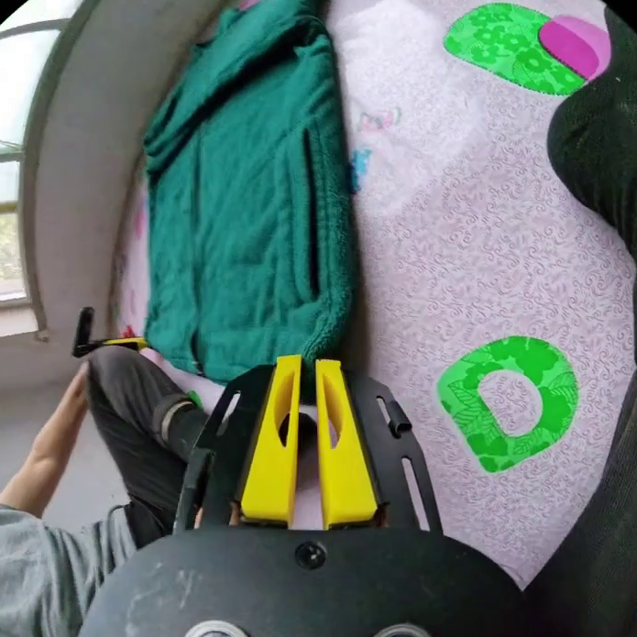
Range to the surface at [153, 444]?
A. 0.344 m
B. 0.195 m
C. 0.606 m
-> A
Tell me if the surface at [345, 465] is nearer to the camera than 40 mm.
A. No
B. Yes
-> A
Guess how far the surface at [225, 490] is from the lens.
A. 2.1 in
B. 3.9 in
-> A
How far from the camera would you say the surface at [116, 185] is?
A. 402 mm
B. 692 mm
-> B
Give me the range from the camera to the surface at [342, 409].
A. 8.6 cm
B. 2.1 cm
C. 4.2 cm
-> A
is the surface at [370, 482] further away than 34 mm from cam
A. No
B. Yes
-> B
